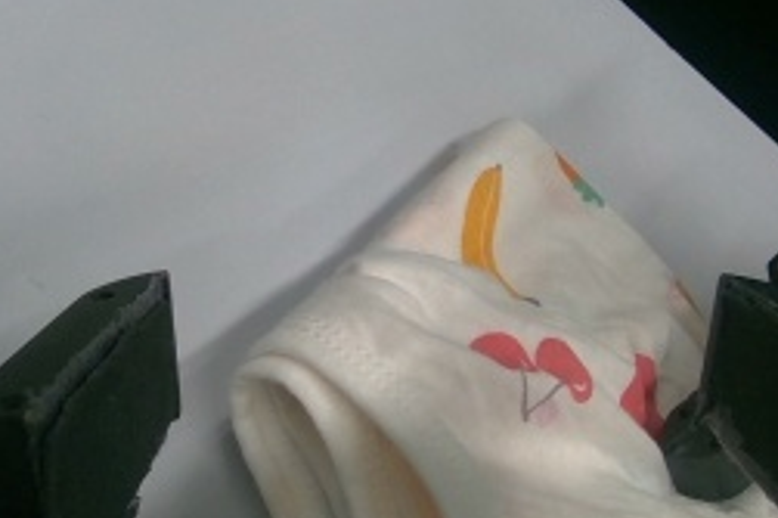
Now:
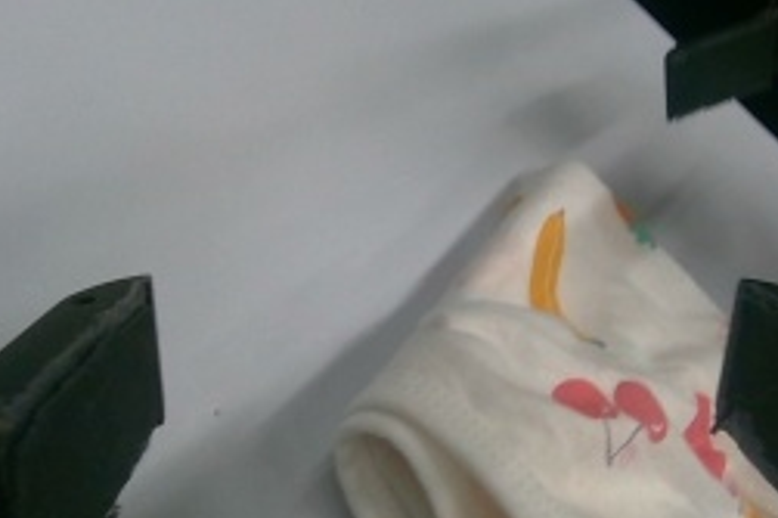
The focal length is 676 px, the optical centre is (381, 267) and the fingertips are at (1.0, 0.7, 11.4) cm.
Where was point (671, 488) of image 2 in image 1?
[596, 446]
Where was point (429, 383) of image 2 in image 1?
[332, 326]
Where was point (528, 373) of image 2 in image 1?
[444, 323]
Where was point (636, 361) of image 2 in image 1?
[572, 320]
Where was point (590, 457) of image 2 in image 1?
[504, 409]
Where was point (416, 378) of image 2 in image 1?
[319, 322]
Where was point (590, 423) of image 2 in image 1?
[506, 375]
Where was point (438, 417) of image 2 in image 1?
[339, 361]
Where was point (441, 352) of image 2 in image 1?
[349, 296]
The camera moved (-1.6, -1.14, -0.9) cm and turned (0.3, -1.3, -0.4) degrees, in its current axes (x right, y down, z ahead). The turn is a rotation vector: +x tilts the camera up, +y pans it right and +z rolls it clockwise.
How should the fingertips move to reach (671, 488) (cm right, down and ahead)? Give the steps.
Match in image 1: (596, 446)
Lens distortion: small
Without the rotation = (596, 446) rotated by (-0.3, 1.3, 0.4) degrees = (612, 453)
Parallax in x = 612 − 671 = -59 px
Pixels from centre = 612 − 381 = 231 px
Depth = (focal length × move right − pixels from centre × move ahead) ÷ parallax = (676 × (-1.6) − 231 × (-0.9)) ÷ (-59) = (-1081.6 − (-207.9)) ÷ (-59) = -873.7 ÷ (-59) = 14.8 cm
Right of the camera = (x − centre x) × depth ÷ focal length = (671 − 381) × 14.8 ÷ 676 = 6.3 cm
Down from the camera = (y − centre y) × depth ÷ focal length = (488 − 267) × 14.8 ÷ 676 = 4.8 cm
From the fingertips = (right, down, depth) − fingertips = (6.3, 4.8, 14.8) − (1.0, 0.7, 11.4) = (5.3, 4.1, 3.4) cm
Is that point where the fingertips would close? no
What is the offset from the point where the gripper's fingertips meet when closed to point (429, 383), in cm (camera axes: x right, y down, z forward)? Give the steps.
Match in image 1: (332, 326)
Lens distortion: small
Without the rotation = (332, 326) rotated by (-0.3, 1.3, 0.4) degrees = (347, 329)
Parallax in x = 347 − 429 = -82 px
Pixels from centre = 347 − 381 = -34 px
Depth = (focal length × move right − pixels from centre × move ahead) ÷ parallax = (676 × (-1.6) − (-34) × (-0.9)) ÷ (-82) = (-1081.6 − 30.6) ÷ (-82) = -1112.2 ÷ (-82) = 13.6 cm
Right of the camera = (x − centre x) × depth ÷ focal length = (429 − 381) × 13.6 ÷ 676 = 1.0 cm
Down from the camera = (y − centre y) × depth ÷ focal length = (383 − 267) × 13.6 ÷ 676 = 2.3 cm
From the fingertips = (right, down, depth) − fingertips = (1.0, 2.3, 13.6) − (1.0, 0.7, 11.4) = (0.0, 1.6, 2.2) cm
Is that point where the fingertips would close? no
